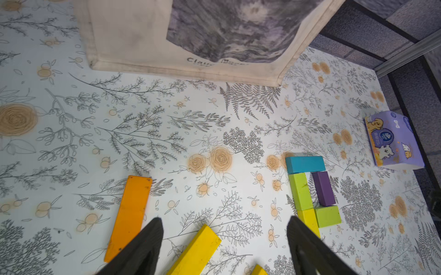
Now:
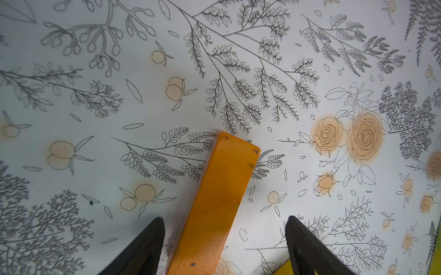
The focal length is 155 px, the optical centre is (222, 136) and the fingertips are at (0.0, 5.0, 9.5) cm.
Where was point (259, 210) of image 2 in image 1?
[164, 213]
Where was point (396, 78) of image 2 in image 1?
[228, 127]
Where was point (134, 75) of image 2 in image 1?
[83, 161]
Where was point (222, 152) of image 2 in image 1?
[129, 185]
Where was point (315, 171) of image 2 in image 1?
[194, 183]
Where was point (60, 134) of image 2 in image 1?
[43, 198]
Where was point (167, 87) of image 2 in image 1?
[101, 162]
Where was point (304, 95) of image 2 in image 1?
[177, 148]
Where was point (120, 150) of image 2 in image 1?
[76, 199]
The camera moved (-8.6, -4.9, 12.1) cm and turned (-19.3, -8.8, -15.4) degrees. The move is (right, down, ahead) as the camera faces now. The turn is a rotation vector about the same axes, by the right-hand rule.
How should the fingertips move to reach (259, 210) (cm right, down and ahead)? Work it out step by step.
In image 1: (164, 213)
Lens distortion: small
Without the rotation = (164, 213) rotated by (19.3, 8.8, 15.4) degrees = (184, 141)
Parallax in x = 184 - 259 = -75 px
Pixels from centre = 184 - 222 = -38 px
Depth = (focal length × move right - pixels from centre × move ahead) / parallax = (155 × (-8.6) - (-38) × 12.1) / (-75) = (-1333 - (-459.8)) / (-75) = -873.2 / (-75) = 11.6 cm
Right of the camera ≈ 2.8 cm
Down from the camera ≈ 5.2 cm
Offset = (right, down, depth) - fingertips = (2.8, 5.2, 11.6) - (0.0, 5.0, 9.5) = (2.8, 0.2, 2.1) cm
Between the fingers? no
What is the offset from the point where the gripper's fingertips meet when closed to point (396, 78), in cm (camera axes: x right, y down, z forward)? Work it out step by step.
In image 1: (228, 127)
Lens distortion: small
Without the rotation = (228, 127) rotated by (19.3, 8.8, 15.4) degrees = (263, 77)
Parallax in x = 263 - 396 = -133 px
Pixels from centre = 263 - 222 = 41 px
Depth = (focal length × move right - pixels from centre × move ahead) / parallax = (155 × (-8.6) - 41 × 12.1) / (-133) = (-1333 - 496.1) / (-133) = -1829.1 / (-133) = 13.8 cm
Right of the camera ≈ 15.5 cm
Down from the camera ≈ -4.9 cm
Offset = (right, down, depth) - fingertips = (15.5, -4.9, 13.8) - (0.0, 5.0, 9.5) = (15.5, -9.9, 4.3) cm
Between the fingers? no
